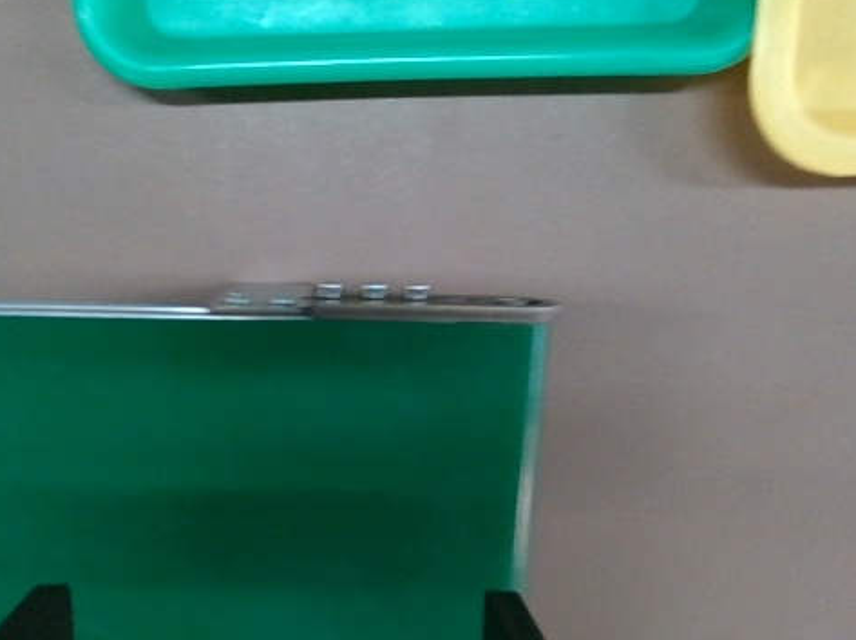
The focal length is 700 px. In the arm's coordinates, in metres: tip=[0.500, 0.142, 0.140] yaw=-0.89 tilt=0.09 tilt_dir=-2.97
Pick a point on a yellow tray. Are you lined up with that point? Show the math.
Yellow tray: pixel (829, 17)
Going straight down, the gripper lands at: (306, 484)
Error right in the picture: about 0.196 m
Error up in the picture: about 0.163 m
Picture right, in the arm's axes = (cos(yaw), sin(yaw)) = (cos(-0.89), sin(-0.89)) = (0.629, -0.777)
Picture up, in the arm's axes = (-sin(yaw), cos(yaw)) = (0.777, 0.629)
Move = error right * picture right + error up * picture up = 0.196 * (0.629, -0.777) + 0.163 * (0.777, 0.629) = (0.250, -0.050) m
New position = tip + move = (0.500, 0.142) + (0.250, -0.050) = (0.750, 0.092) m
Distance to move = sqrt(0.250^2 + (-0.050)^2) = 0.255 m
Lined up (within 0.02 m)? 0.255 >= 0.02, so no
